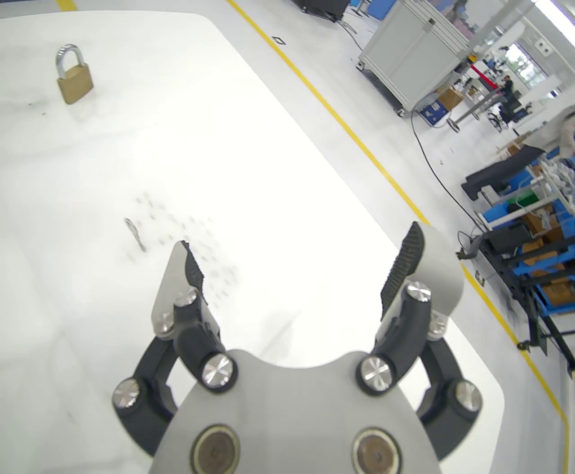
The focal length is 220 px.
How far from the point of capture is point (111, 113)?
0.254 metres

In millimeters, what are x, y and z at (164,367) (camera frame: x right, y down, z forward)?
(-45, 50, 71)

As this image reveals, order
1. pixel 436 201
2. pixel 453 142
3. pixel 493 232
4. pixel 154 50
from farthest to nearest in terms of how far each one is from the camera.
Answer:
pixel 453 142 > pixel 436 201 > pixel 493 232 > pixel 154 50

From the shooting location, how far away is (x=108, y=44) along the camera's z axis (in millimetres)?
296

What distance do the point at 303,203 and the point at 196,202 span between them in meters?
0.153

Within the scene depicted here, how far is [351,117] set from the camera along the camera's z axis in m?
2.095

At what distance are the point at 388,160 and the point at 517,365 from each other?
2.008 m

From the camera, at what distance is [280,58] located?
6.558ft

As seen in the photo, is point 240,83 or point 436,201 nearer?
point 240,83

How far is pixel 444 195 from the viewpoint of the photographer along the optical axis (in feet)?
7.429

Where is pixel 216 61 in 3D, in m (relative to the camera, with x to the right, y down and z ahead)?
(-0.144, -0.315, 0.390)

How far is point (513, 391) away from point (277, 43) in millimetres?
3642

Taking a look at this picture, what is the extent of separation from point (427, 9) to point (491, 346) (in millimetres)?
3303

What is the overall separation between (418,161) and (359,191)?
4.032 ft

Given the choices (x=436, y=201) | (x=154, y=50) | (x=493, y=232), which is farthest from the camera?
(x=436, y=201)

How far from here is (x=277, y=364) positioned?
21.8cm

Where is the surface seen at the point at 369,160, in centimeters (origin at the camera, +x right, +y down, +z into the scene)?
(68.5, -58.5, 188.9)

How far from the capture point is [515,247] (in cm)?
166.2

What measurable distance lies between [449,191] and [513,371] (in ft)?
5.740

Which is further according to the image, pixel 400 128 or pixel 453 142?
pixel 453 142

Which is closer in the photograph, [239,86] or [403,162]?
[239,86]

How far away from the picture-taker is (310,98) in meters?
1.905

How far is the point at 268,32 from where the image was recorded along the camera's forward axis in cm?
213.9
